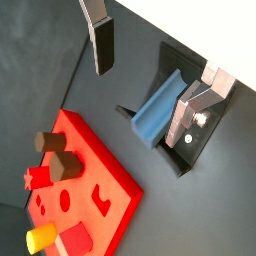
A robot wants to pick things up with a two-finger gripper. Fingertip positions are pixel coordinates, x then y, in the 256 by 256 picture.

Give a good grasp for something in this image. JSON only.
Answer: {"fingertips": [[68, 143], [69, 187]]}

